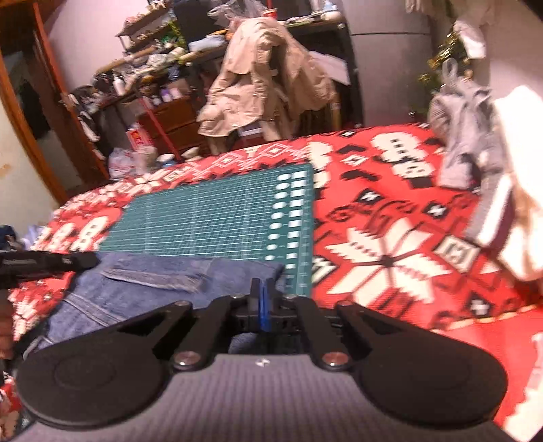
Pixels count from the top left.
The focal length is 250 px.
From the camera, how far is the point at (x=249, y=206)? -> 10.9 in
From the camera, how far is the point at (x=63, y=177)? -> 98.0 in
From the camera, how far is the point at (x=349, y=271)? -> 7.1 in
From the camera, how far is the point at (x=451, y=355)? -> 1.8 in
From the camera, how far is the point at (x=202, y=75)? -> 57.9 in
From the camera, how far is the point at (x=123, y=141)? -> 85.4 in
